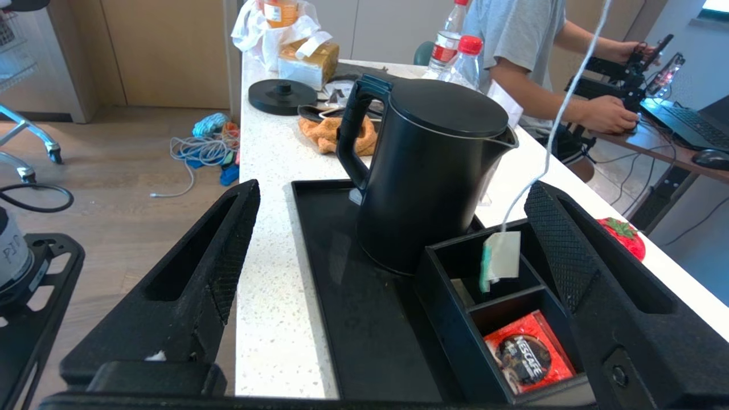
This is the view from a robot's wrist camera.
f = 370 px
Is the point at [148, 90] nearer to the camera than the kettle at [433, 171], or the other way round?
That would be the kettle at [433, 171].
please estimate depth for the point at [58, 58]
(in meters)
The camera is 1.809 meters from the point at [58, 58].
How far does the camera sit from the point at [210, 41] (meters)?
Around 2.071 meters.
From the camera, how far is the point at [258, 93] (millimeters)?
That's 717 millimeters.
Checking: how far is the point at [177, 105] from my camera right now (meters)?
Roughly 2.258 meters from the viewpoint.
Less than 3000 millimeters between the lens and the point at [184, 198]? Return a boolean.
True
